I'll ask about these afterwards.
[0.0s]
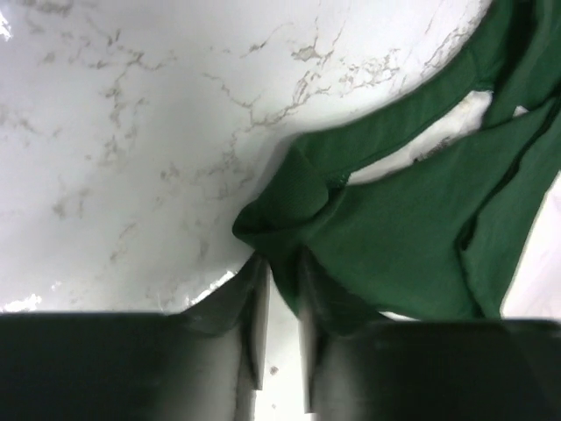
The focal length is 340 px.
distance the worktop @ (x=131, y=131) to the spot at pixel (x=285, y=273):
8 cm.
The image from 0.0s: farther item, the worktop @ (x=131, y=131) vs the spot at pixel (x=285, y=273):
The spot at pixel (x=285, y=273).
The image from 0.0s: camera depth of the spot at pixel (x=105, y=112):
10 cm.
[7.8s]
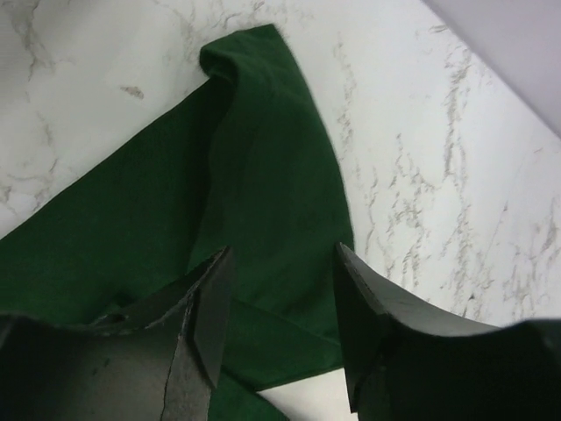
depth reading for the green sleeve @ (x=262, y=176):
20 cm.
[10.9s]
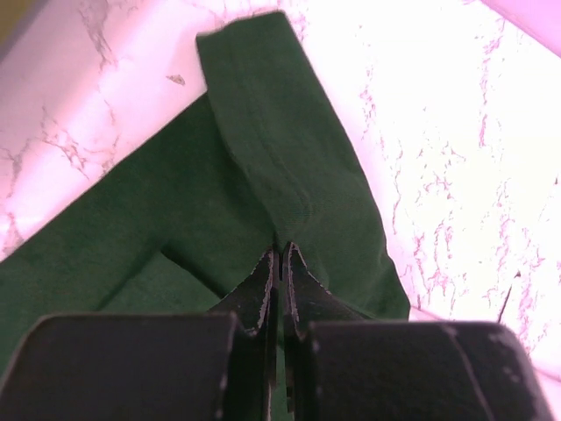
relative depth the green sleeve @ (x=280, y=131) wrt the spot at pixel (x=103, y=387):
20 cm.
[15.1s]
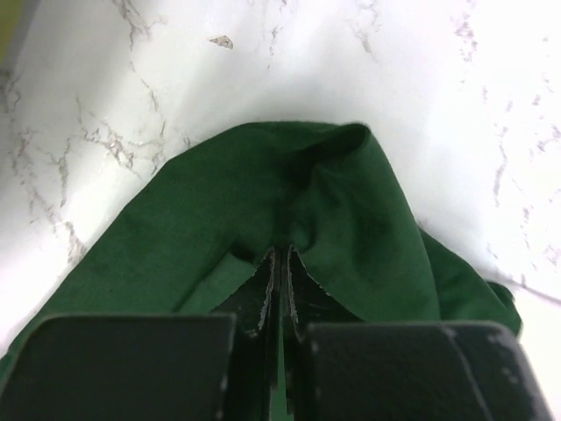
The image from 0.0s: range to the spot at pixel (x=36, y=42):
9 cm.
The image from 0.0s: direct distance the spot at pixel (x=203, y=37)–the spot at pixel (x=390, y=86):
9 cm.
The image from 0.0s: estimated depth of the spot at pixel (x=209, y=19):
11 cm.
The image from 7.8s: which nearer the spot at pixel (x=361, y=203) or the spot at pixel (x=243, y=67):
The spot at pixel (x=243, y=67).
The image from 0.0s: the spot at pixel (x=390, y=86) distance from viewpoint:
16 cm.
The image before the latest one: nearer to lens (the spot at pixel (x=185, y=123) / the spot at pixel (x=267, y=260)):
The spot at pixel (x=267, y=260).
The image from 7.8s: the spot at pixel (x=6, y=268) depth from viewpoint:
16 cm.
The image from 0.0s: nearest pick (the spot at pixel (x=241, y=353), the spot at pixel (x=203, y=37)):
The spot at pixel (x=241, y=353).
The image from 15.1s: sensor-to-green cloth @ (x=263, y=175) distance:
19 cm.
